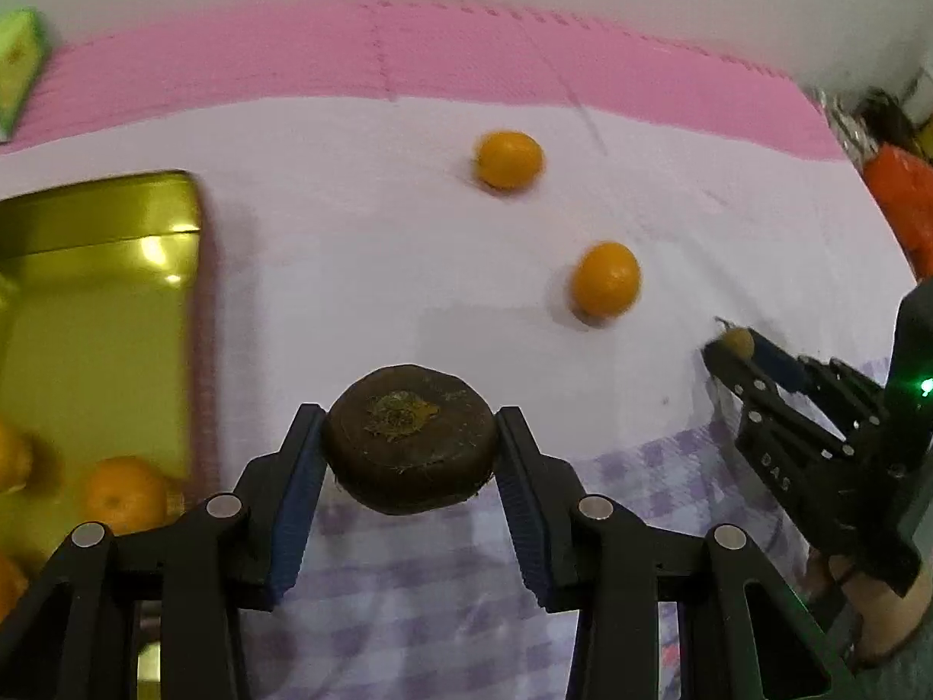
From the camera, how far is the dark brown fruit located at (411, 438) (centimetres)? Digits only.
10.2
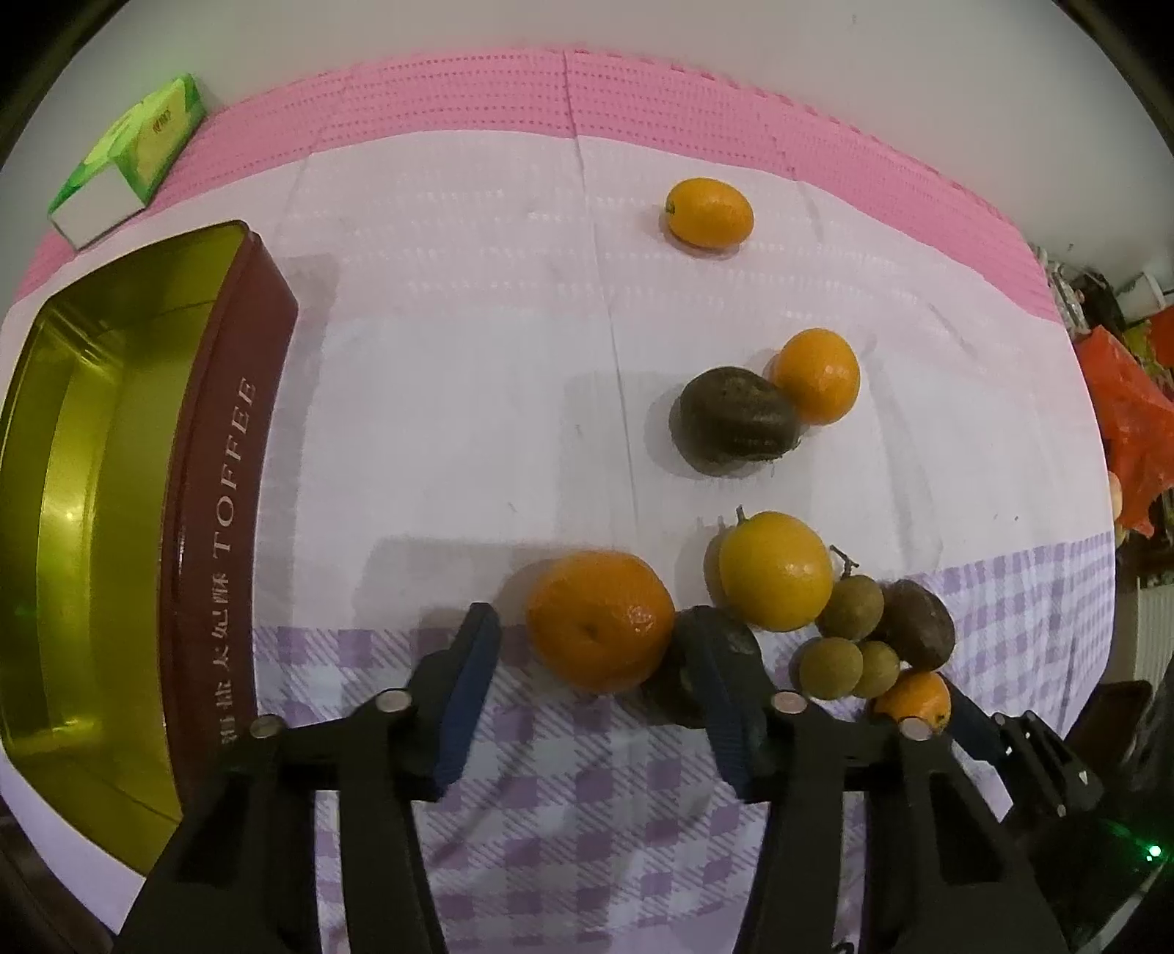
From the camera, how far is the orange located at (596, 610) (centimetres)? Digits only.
11.3
